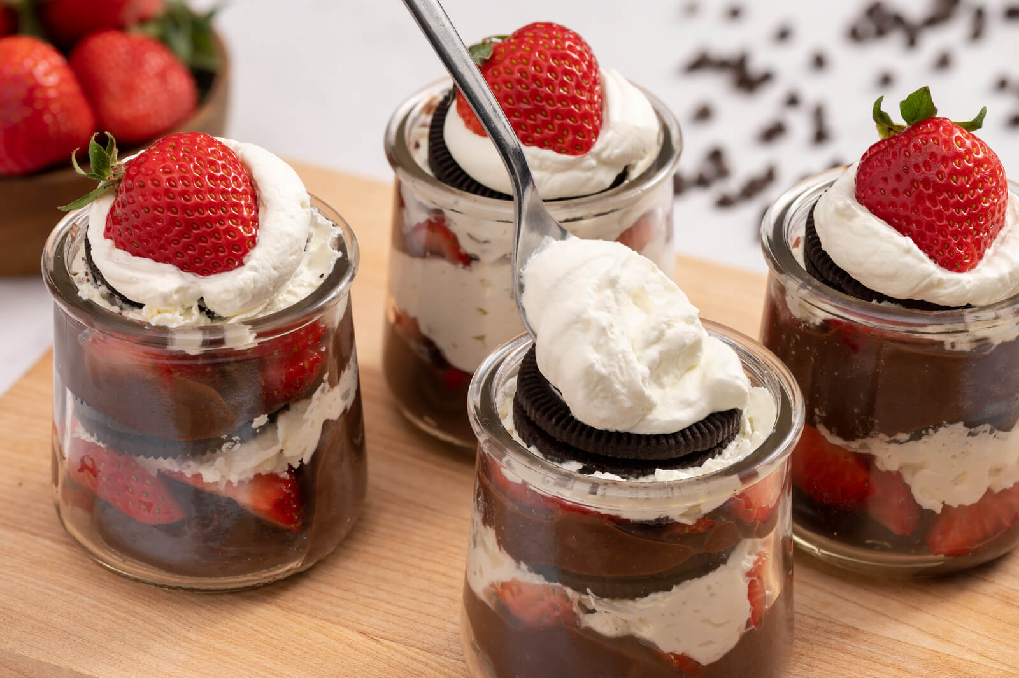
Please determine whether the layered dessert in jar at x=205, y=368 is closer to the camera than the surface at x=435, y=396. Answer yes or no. yes
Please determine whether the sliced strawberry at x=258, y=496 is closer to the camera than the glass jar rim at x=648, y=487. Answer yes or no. no
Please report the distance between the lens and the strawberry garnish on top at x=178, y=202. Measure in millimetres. 399mm
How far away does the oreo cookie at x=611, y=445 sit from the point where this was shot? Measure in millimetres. 374mm
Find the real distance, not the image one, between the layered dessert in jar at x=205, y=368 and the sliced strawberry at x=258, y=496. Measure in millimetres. 34mm
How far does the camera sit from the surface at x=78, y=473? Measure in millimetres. 428mm
